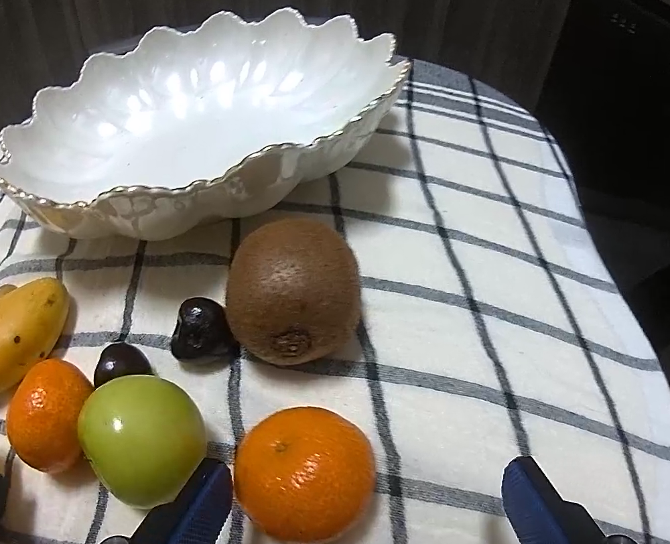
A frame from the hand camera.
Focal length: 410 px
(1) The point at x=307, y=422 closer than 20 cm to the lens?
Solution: Yes.
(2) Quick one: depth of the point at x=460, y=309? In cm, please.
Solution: About 19.6 cm.
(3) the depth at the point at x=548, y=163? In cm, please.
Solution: Roughly 29.5 cm from the viewpoint.
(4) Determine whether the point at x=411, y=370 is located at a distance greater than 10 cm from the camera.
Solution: Yes.
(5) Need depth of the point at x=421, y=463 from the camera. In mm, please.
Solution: 146 mm.
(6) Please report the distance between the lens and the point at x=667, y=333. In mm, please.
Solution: About 373 mm from the camera.
